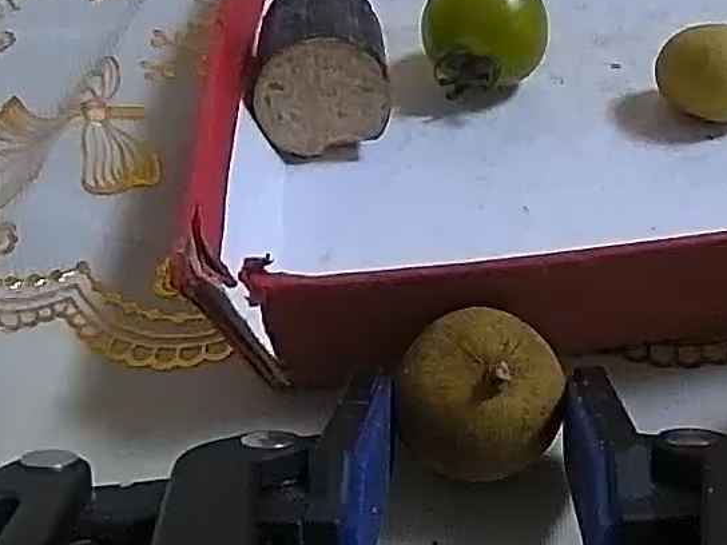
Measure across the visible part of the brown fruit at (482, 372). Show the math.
Real size ~ 2.7 cm
Edge pixels: (461, 481), (495, 309)
Apparent size = sqrt((495 - 461)**2 + (481 - 309)**2) = 175 px
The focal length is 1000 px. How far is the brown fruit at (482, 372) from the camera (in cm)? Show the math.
Depth = focal length * real size / apparent size = 1000 * 2.7 / 175 = 15.4 cm
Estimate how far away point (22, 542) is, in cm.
7.6
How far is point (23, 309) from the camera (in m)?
0.201
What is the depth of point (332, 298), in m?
0.165
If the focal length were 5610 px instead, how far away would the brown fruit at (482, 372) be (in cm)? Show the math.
Depth = focal length * real size / apparent size = 5610 * 2.7 / 175 = 86.6 cm
